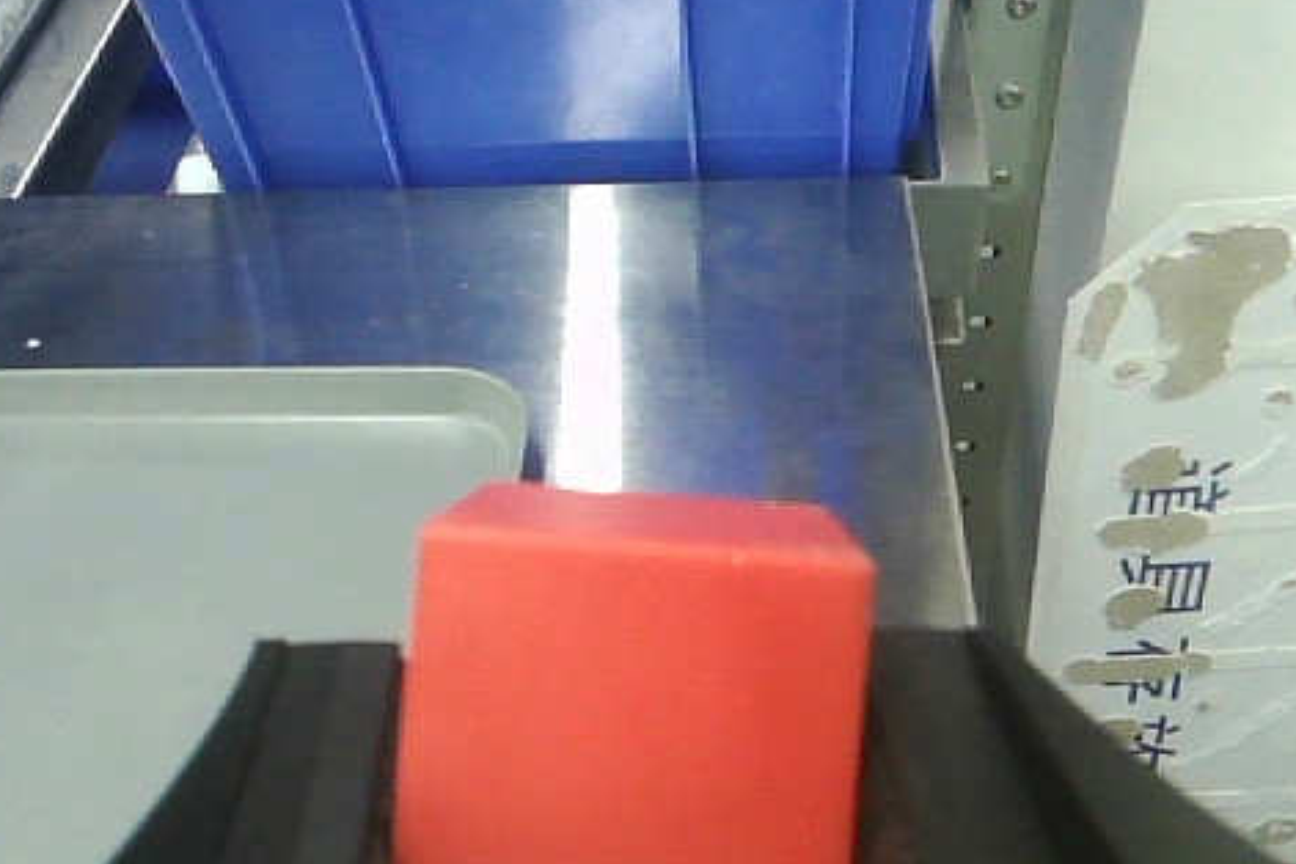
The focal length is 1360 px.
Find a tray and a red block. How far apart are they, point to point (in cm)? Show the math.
Tray: at (17, 656), depth ≈ 40.7 cm
Red block: at (636, 741), depth ≈ 9.9 cm
Gap across the image ≈ 19.2 cm
Depth gap = 40.7 - 9.9 = 30.8 cm
Straight-line distance = √(gap across the image² + depth gap²) = √(19.2² + 30.8²) = 36.3 cm
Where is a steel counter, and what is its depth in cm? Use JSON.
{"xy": [675, 323], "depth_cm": 51.6}
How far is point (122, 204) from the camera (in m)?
0.609
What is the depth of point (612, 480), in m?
0.453
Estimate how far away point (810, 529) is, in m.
0.105
